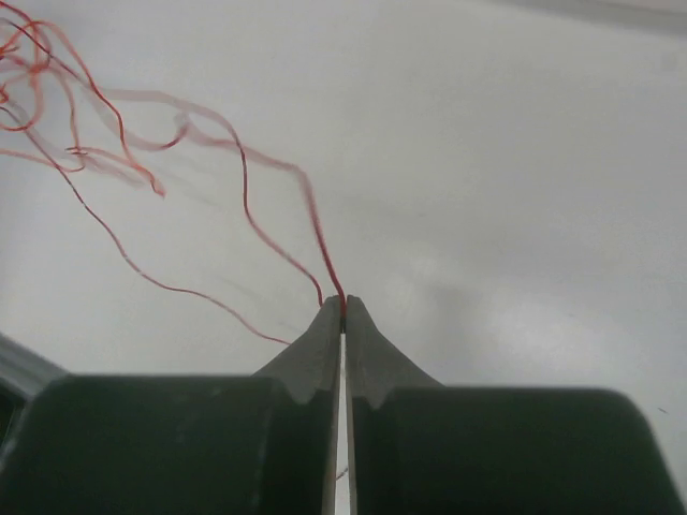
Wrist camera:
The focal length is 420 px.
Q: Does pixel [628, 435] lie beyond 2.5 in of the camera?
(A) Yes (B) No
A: B
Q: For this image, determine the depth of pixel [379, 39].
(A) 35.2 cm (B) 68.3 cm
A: A
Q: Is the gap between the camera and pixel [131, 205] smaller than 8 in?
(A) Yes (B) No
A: B
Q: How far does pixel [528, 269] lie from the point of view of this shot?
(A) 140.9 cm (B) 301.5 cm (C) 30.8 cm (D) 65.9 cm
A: C
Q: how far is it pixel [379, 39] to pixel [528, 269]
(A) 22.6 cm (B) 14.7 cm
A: A
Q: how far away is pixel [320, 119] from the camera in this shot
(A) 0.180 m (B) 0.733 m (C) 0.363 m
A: C
